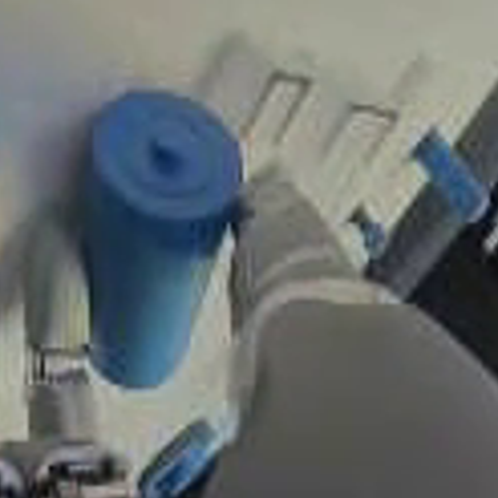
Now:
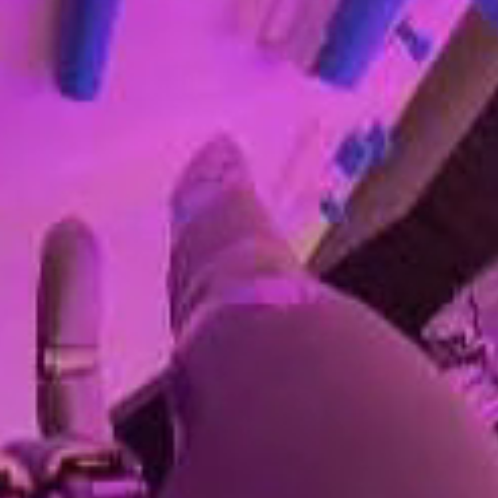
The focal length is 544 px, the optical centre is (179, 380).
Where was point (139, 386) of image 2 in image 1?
out of view
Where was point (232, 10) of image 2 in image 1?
hidden
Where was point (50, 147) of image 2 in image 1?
out of view
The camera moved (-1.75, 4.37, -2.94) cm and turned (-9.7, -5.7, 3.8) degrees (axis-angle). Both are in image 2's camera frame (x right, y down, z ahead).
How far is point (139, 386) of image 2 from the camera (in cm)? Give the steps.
Same point in image 1: out of view, so can't triangulate
Depth by eye: about 42.3 cm
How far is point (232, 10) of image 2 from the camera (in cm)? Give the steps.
Same point in image 1: hidden, so can't triangulate
Depth by eye: about 17.7 cm
